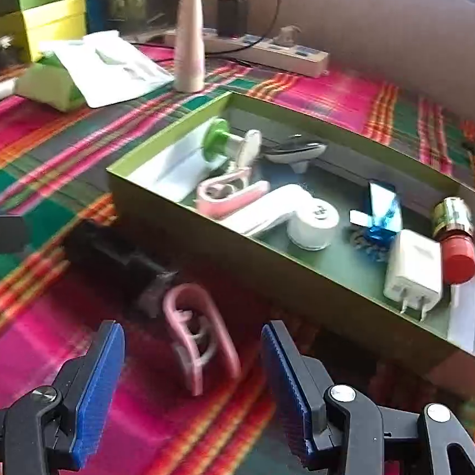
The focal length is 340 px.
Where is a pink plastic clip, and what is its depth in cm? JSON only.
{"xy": [186, 302], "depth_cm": 15.4}
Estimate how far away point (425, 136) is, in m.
0.31
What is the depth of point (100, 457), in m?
0.12
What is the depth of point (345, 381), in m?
0.14
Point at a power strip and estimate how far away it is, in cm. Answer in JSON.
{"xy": [294, 59], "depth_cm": 40.1}
